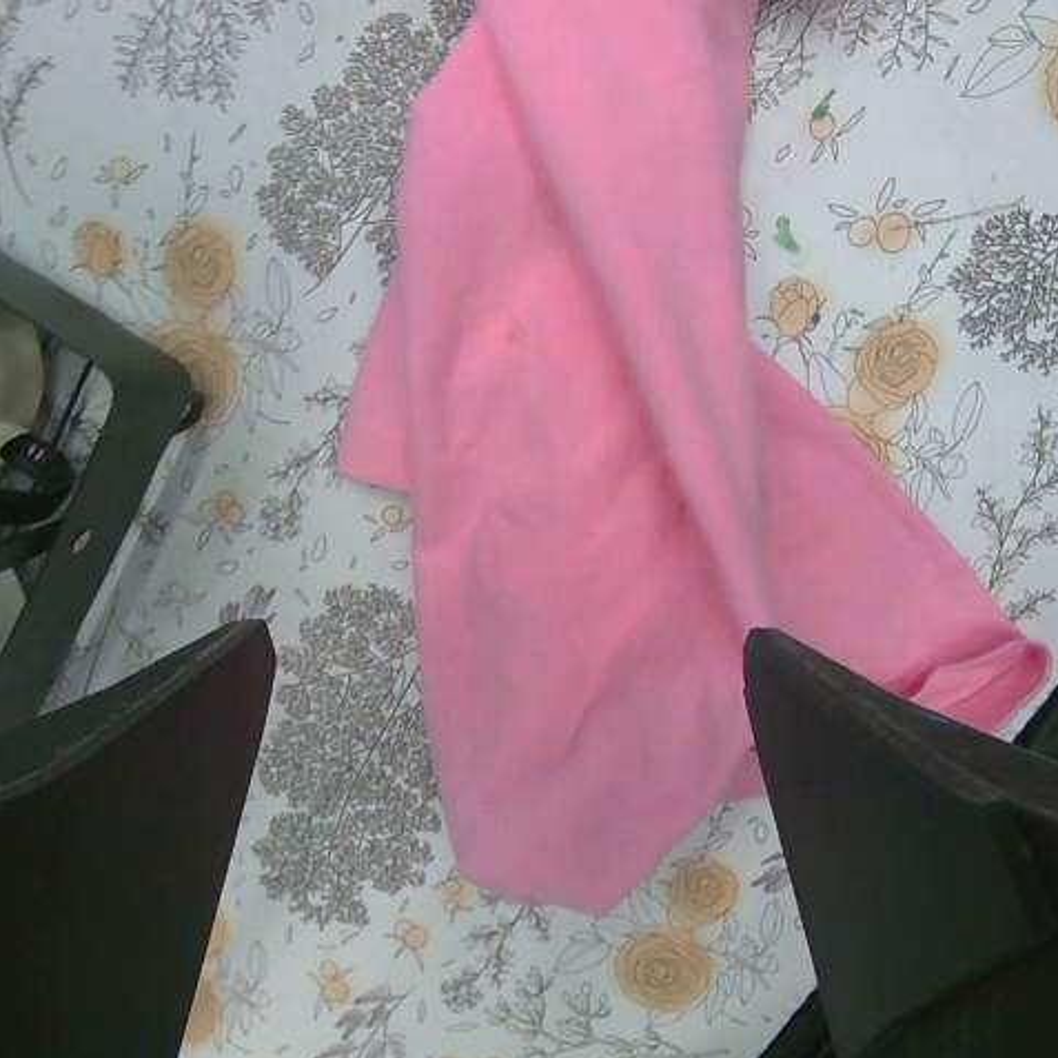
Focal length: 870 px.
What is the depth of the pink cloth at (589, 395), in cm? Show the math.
True size ≈ 26.1 cm
Edge pixels: (444, 69), (760, 778)
Size in the image = √((760 - 444)² + (778 - 69)²) = 776 px
Depth = focal length · true size / size in the image = 870 · 26.1 / 776 = 29.3 cm
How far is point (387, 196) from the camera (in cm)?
30.3
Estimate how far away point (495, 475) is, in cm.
29.6
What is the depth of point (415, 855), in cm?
35.7
